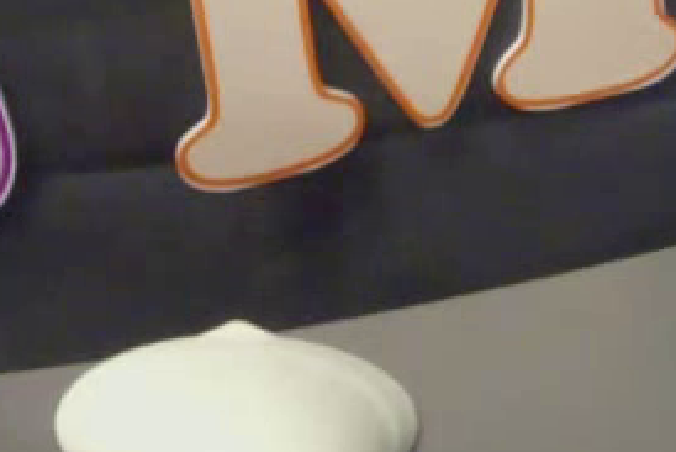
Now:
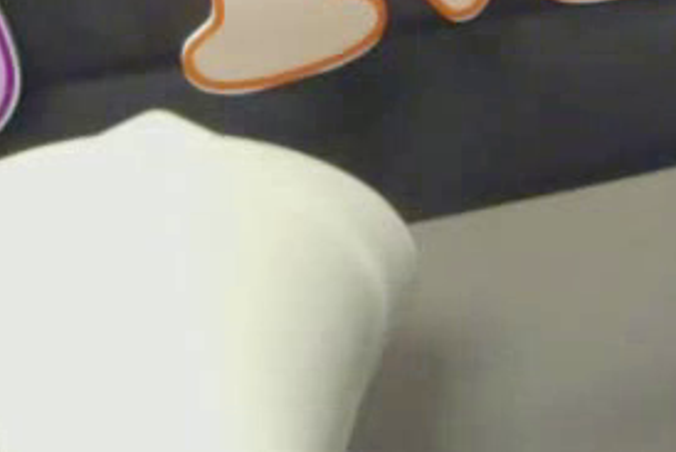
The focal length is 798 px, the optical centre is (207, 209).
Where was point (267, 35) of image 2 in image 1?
[256, 137]
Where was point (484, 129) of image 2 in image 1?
[448, 222]
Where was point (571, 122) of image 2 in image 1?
[526, 217]
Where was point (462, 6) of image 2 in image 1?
[432, 113]
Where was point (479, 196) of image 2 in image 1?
[444, 287]
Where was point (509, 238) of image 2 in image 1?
[478, 320]
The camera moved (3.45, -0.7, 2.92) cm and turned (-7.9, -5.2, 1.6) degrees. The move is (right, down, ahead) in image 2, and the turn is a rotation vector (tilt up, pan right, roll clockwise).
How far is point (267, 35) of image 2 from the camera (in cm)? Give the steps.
In image 1: (256, 137)
Lens distortion: too large to triangulate
Estimated depth ~ 42.2 cm
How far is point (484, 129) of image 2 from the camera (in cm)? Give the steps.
In image 1: (448, 222)
Lens distortion: too large to triangulate
Estimated depth ~ 45.1 cm
